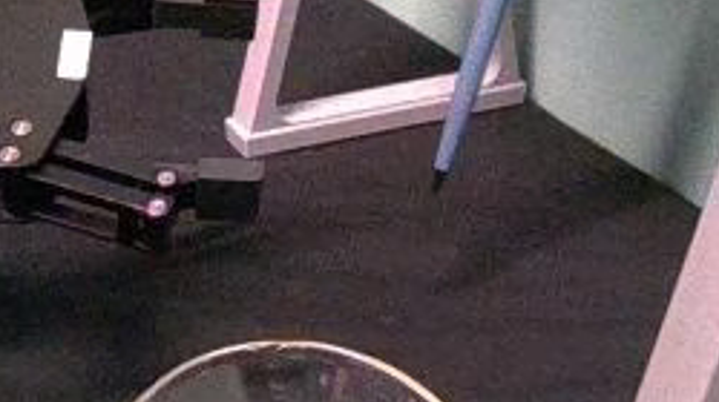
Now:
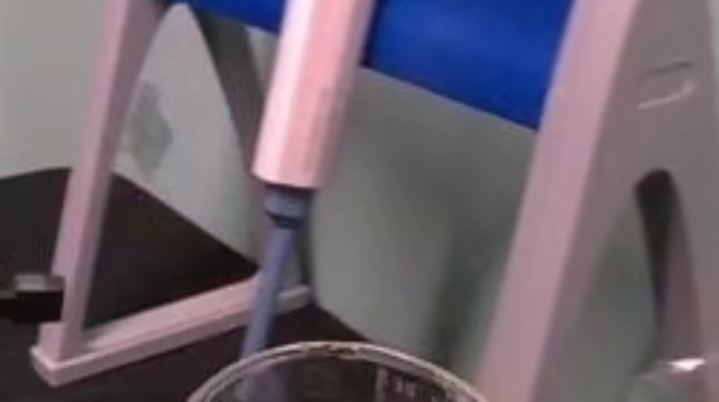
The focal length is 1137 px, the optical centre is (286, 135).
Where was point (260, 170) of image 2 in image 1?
out of view
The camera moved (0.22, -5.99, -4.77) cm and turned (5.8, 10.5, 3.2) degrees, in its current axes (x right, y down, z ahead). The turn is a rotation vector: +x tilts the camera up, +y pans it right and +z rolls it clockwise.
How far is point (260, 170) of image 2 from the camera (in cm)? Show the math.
Same point in image 1: out of view, so can't triangulate
Estimated depth ≈ 41.5 cm
